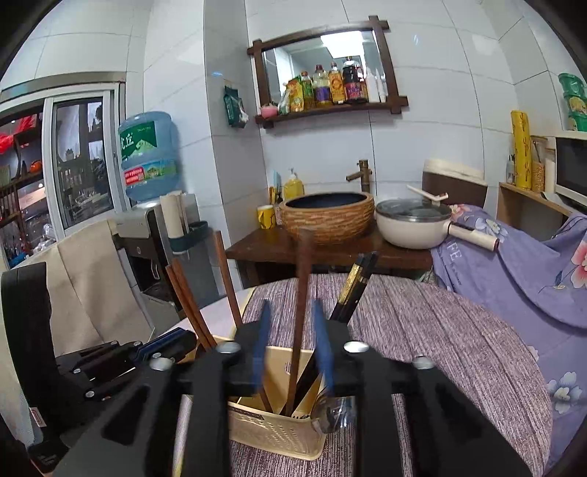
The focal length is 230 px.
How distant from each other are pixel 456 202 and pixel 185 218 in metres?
1.049

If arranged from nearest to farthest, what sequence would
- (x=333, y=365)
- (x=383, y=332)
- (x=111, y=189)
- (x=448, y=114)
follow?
(x=333, y=365) < (x=383, y=332) < (x=448, y=114) < (x=111, y=189)

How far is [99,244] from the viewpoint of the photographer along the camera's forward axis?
0.756 metres

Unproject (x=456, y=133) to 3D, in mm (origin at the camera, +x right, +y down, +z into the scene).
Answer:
(776, -540, 761)

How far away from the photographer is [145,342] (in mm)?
967

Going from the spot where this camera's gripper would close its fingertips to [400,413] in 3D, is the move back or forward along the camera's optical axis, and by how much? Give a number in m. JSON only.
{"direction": "forward", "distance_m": 0.088}

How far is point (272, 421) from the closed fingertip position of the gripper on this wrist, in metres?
0.097

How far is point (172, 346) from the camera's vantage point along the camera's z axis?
145 mm

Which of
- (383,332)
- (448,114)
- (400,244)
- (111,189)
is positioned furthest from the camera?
(111,189)

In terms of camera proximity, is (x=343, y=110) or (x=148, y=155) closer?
(x=148, y=155)

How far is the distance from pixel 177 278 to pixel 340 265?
0.595m

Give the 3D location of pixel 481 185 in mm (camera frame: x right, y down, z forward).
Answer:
(745, -241, 634)

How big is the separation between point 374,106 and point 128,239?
1.248 meters

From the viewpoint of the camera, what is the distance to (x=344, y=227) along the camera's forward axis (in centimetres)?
75.4

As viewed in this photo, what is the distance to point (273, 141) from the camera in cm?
111.9

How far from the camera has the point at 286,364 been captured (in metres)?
0.198

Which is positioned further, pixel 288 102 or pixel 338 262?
pixel 288 102

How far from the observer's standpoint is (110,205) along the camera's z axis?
2.736ft

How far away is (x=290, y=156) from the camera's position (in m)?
1.122

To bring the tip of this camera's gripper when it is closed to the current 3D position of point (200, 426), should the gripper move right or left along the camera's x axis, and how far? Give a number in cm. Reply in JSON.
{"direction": "left", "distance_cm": 2.6}

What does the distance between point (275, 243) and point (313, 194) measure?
1.047 feet

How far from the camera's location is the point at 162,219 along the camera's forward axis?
769 millimetres

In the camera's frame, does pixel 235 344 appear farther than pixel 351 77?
No

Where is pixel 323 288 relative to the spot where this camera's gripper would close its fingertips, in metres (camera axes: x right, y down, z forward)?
(0.073, 0.066, 0.413)

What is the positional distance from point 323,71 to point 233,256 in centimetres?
94.9

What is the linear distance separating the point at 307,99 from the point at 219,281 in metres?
0.998

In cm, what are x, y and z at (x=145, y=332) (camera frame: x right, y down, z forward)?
(-80.7, 47.0, 97.6)
